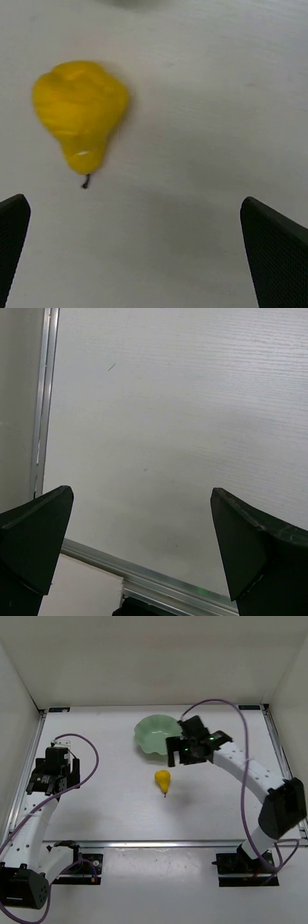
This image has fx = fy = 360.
So is the pear at (80, 112) left of the fingers, or right of them?
left
fingertips to the pear at (80, 112), forward component along the tool axis only, in centimetres? Round it.
approx. 8 centimeters
